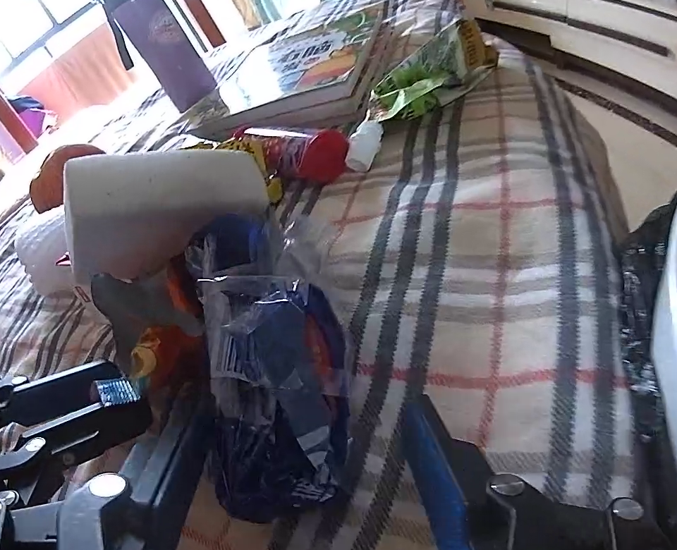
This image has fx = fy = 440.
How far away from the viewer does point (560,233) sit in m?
0.151 meters
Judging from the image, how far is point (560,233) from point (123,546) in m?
0.167 meters
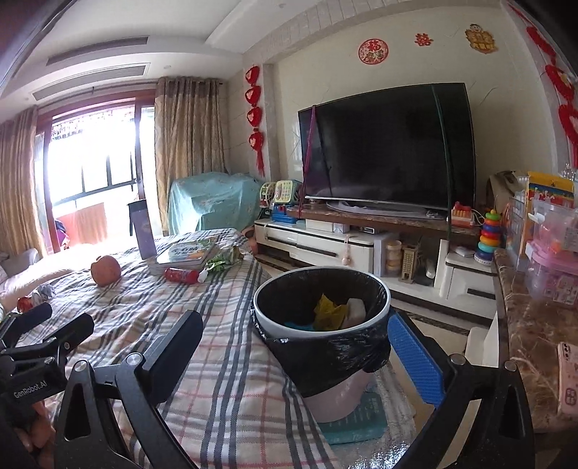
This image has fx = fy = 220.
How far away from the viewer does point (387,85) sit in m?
1.092 meters
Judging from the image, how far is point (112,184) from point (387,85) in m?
4.165 meters
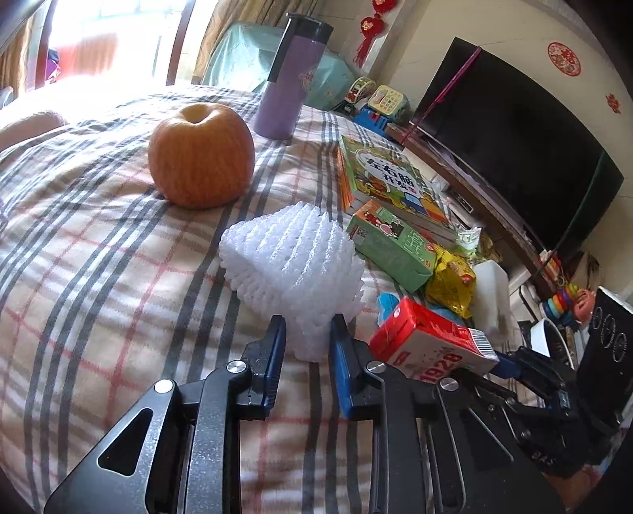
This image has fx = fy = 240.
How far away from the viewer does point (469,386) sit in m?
0.111 meters
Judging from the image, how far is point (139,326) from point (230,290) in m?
0.061 meters
